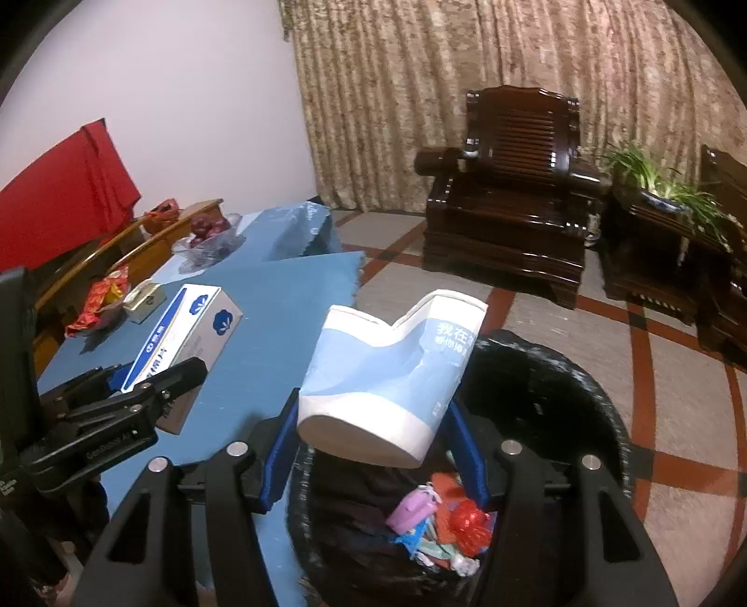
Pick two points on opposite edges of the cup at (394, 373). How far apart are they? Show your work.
Real size ≈ 5.4 cm
Endpoints: (316, 345), (453, 394)
Apparent size = sqrt((453 - 316)^2 + (394 - 345)^2) = 145 px
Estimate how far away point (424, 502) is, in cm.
37.4
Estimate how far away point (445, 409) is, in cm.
9.6
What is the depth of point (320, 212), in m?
1.10
